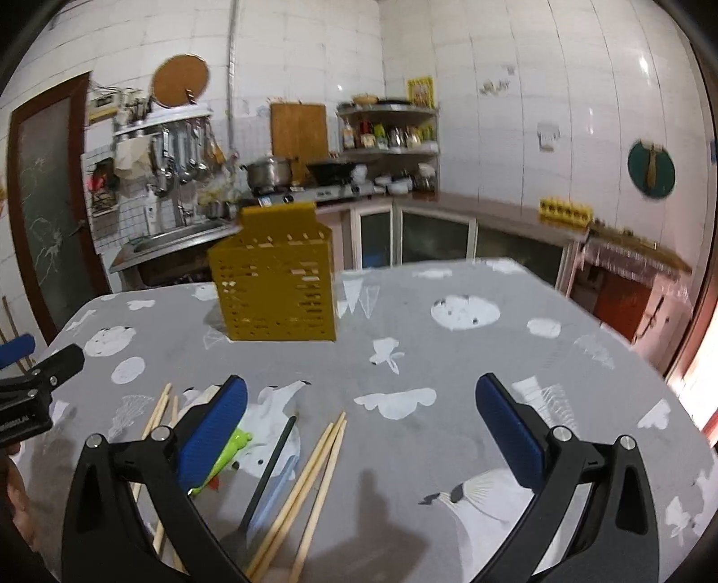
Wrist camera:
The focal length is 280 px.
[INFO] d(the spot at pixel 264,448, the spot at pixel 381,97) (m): 2.54
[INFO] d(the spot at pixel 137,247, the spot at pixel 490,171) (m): 2.10
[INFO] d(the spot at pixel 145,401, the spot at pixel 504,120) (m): 2.07
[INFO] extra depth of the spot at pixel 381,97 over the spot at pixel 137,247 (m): 0.98
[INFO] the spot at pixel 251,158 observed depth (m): 1.47
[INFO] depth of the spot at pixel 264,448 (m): 0.21
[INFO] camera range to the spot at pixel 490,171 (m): 1.59
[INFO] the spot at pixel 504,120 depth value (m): 1.36
